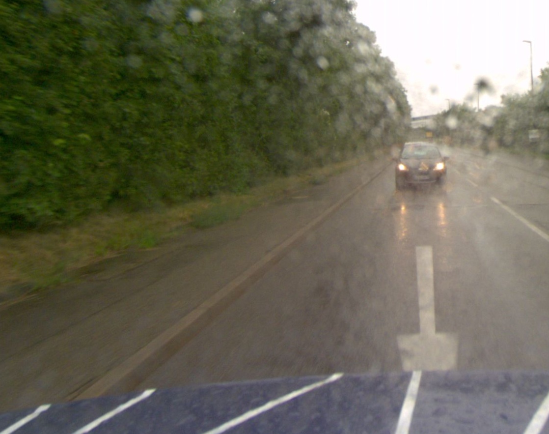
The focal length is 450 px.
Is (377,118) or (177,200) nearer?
(177,200)

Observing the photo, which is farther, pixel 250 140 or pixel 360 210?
pixel 250 140

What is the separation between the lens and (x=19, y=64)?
283 inches

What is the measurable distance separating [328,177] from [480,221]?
13228 millimetres

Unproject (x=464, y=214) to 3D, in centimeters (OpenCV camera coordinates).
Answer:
(398, 3, 892)

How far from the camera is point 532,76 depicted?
33.0 metres

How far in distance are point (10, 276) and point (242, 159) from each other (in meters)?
7.72

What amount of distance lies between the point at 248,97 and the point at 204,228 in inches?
232

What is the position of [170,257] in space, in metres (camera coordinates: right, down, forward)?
(-1.43, 0.55, 7.83)

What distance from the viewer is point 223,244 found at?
27.4ft

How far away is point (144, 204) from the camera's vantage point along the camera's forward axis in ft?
31.3

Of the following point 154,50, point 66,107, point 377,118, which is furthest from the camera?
point 377,118

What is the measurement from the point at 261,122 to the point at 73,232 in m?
8.41

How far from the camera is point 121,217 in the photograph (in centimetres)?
961

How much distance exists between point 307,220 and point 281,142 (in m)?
7.40

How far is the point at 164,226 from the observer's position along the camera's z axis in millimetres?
9655

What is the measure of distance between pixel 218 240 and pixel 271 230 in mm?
903

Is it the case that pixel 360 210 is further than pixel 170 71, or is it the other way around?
pixel 360 210

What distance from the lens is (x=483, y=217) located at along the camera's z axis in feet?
27.5

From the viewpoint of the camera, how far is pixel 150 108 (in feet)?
30.8

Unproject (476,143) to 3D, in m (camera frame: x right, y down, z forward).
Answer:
(32.73, -11.59, 67.52)

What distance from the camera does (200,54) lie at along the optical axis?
36.7 ft

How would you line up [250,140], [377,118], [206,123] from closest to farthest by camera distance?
[206,123], [250,140], [377,118]
